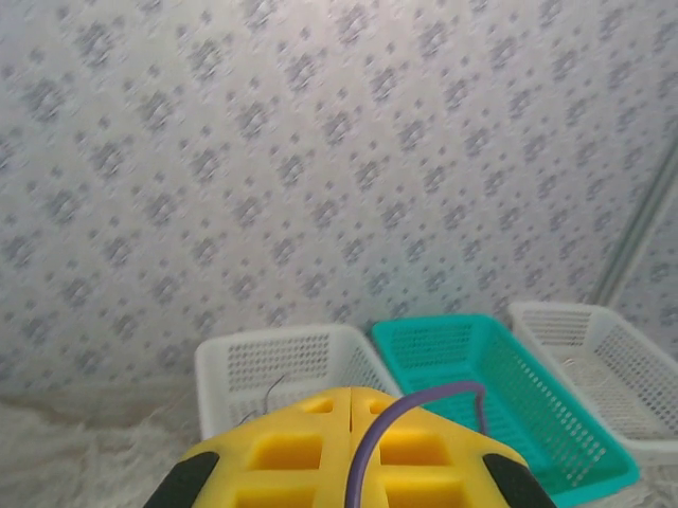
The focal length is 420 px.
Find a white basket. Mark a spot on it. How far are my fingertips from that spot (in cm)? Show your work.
Where the fingertips would meet: at (350, 410), depth ≈ 9.3 cm
White basket: at (309, 360), depth ≈ 69.6 cm
Forward = object depth − fingertip depth = 69.6 − 9.3 = 60.3 cm
Right of the fingertips ≈ -5.9 cm
Down from the fingertips ≈ 14.2 cm
Total distance = √(forward² + right² + down²) = √(60.3² + (-5.9)² + 14.2²) = 62.2 cm
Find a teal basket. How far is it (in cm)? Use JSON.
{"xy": [575, 459], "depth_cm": 60.3}
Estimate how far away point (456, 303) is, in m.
0.817
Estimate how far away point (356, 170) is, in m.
0.617
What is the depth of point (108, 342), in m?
0.634
